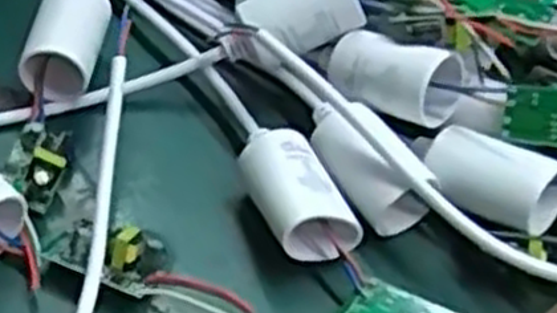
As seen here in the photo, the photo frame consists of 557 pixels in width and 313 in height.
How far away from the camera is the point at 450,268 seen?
35.5cm

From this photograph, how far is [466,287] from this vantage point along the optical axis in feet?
1.15

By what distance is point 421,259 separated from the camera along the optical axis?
14.05 inches

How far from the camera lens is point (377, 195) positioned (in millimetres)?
341

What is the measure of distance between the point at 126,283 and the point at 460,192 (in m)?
0.12

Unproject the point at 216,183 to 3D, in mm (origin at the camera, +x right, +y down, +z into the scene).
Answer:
(-23, 10, 367)

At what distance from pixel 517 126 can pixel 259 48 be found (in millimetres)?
96

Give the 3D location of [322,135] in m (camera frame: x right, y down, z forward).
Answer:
(0.016, -0.008, 0.358)

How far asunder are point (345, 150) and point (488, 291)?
0.07 m

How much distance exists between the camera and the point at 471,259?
1.167 feet

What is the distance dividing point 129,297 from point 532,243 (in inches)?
5.31

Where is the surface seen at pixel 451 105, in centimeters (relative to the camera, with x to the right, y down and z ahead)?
(6.3, -1.9, 36.5)

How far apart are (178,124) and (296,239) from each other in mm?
80

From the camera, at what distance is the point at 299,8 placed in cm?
36.5

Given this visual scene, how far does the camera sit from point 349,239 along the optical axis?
1.111 feet

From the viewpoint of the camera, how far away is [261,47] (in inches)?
14.19

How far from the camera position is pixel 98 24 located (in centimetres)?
37.6
